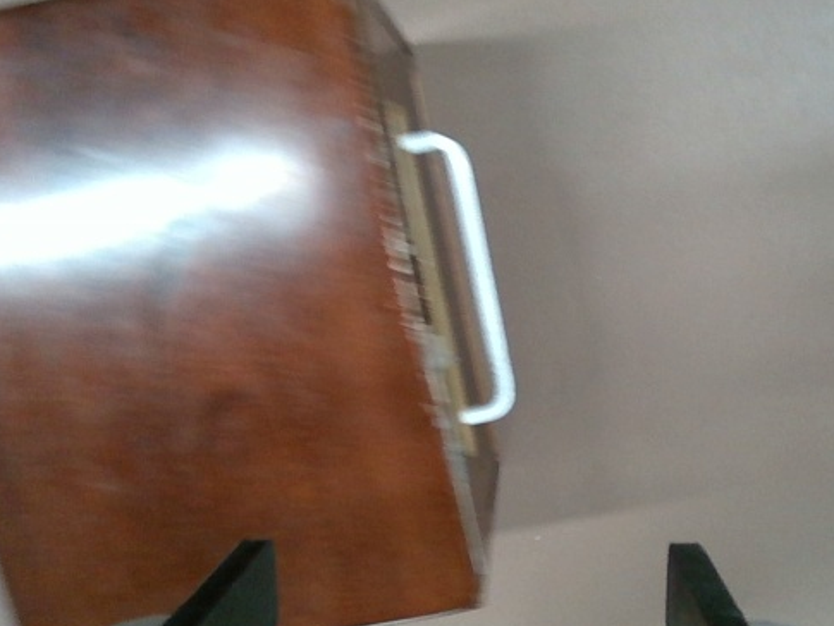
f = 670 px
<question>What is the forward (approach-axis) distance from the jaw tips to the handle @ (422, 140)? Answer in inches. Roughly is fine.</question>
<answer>About 9 inches.</answer>
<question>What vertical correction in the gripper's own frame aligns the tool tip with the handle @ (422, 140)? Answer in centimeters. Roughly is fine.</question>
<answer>In the gripper's own frame, the vertical correction needed to align with the handle @ (422, 140) is 15 centimeters up.</answer>
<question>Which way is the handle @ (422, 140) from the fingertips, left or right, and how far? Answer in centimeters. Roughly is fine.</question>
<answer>Roughly 4 centimeters to the left for the handle @ (422, 140).</answer>
